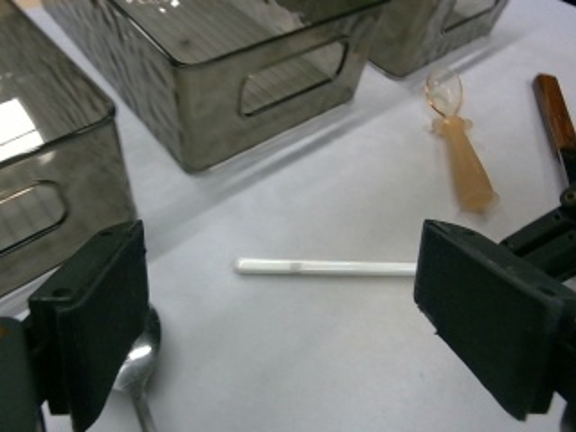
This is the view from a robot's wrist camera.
Give the depth of point x=22, y=45 relative to the camera.
A) 10.5 cm
B) 45.9 cm
C) 5.0 cm
D) 22.0 cm
D) 22.0 cm
distance from camera to point x=458, y=326?
A) 8.7 cm
B) 4.7 cm
A) 8.7 cm
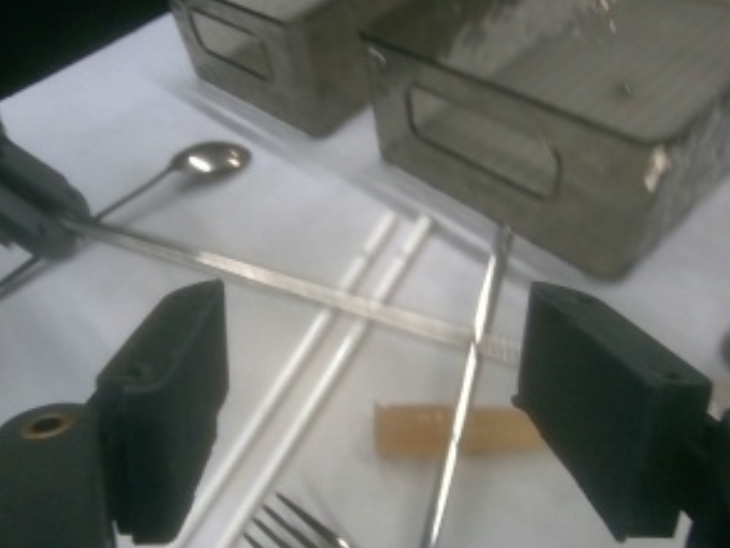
Give the depth of point x=374, y=133 relative to the camera.
A) 33.8 cm
B) 58.0 cm
A) 33.8 cm
distance from camera to point x=330, y=230?
A) 28.9 cm
B) 13.6 cm
A) 28.9 cm
